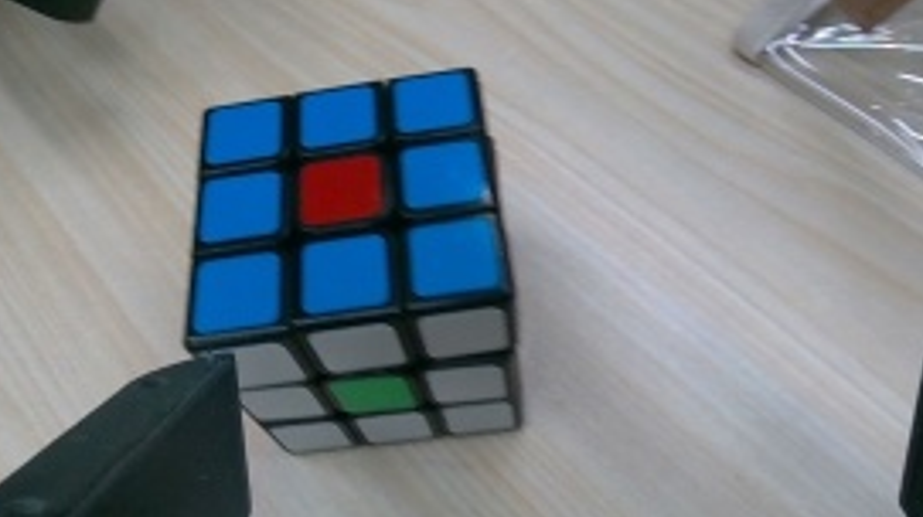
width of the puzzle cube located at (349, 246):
54 mm
